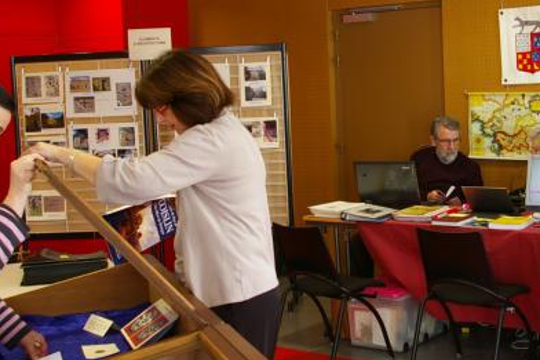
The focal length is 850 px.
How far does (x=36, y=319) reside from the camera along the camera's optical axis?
2.71m

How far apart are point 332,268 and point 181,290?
300 cm

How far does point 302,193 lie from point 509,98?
7.06ft

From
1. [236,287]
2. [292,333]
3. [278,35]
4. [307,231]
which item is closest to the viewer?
[236,287]

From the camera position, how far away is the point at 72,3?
794cm

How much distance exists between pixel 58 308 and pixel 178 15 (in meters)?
5.53

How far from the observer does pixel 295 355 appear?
5440 mm

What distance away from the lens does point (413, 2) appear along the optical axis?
6717 millimetres

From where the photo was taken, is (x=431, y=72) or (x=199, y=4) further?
(x=199, y=4)

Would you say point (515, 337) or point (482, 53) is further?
point (482, 53)

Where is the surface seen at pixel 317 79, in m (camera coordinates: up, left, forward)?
(0.87, -0.41, 7.32)

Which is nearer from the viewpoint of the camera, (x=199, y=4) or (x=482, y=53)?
(x=482, y=53)

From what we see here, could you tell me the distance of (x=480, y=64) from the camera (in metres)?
6.39

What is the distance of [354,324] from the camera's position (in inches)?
214

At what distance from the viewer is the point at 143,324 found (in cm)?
233

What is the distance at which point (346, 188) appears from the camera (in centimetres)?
741

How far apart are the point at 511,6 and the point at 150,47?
9.13 ft

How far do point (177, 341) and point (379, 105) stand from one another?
18.2 feet

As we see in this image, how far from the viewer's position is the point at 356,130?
7.25m

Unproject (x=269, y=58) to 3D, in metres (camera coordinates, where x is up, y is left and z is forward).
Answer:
(0.93, 0.00, 6.44)

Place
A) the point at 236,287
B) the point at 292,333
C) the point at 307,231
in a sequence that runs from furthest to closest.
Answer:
1. the point at 292,333
2. the point at 307,231
3. the point at 236,287

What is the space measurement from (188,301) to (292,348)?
3.73 metres

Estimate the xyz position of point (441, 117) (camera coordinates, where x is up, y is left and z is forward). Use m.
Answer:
(0.45, -1.24, 6.05)
